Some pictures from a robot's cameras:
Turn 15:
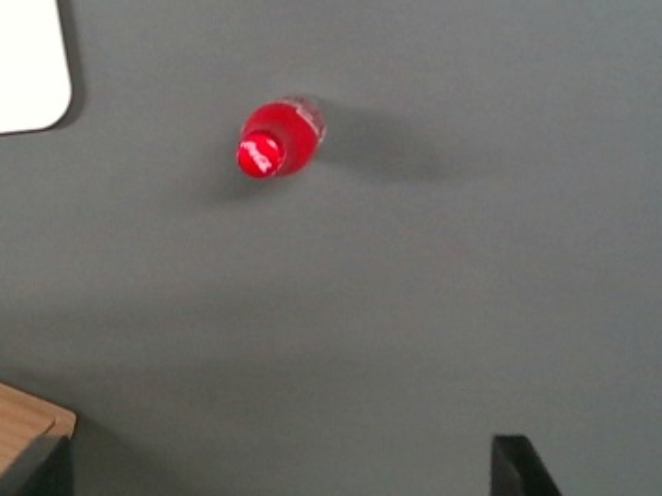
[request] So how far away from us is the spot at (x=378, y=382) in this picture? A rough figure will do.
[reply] 66 cm.
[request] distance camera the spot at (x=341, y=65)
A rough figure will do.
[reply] 59 cm.
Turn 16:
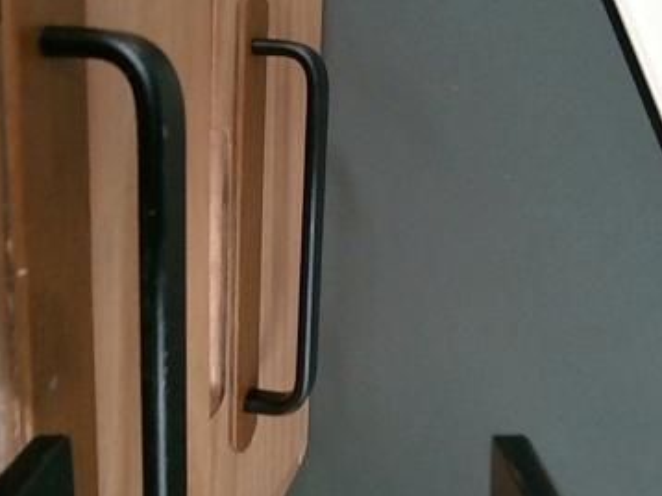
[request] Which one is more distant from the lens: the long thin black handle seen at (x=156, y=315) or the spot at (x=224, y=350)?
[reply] The spot at (x=224, y=350).
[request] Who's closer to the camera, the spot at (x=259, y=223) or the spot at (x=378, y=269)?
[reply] The spot at (x=259, y=223).
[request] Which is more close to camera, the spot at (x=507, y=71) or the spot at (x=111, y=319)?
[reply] The spot at (x=111, y=319).
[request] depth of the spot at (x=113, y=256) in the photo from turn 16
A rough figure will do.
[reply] 20 cm.
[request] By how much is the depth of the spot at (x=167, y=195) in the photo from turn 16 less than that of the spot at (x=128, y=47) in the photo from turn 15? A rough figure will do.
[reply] 44 cm.
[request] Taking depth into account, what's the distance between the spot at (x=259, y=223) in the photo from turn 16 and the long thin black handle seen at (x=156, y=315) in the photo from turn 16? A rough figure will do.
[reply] 17 cm.
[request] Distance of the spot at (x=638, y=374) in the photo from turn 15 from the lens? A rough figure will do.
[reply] 64 cm.
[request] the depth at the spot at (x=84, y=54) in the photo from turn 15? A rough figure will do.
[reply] 60 cm.
